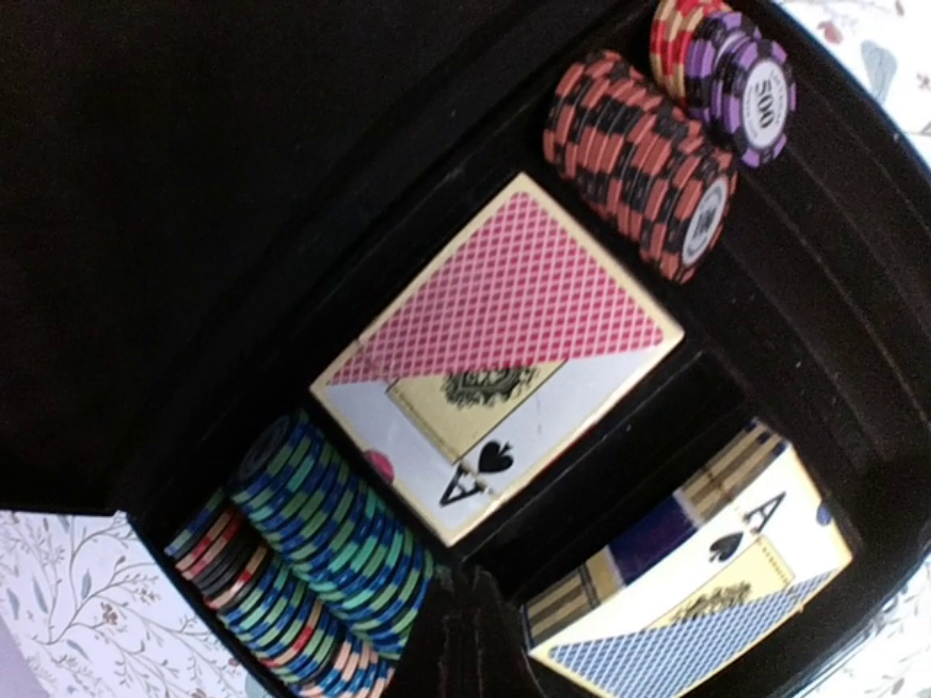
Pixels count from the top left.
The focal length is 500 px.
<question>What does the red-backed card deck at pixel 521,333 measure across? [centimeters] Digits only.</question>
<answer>6.3</answer>
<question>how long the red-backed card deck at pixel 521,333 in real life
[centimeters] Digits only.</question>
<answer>9.0</answer>
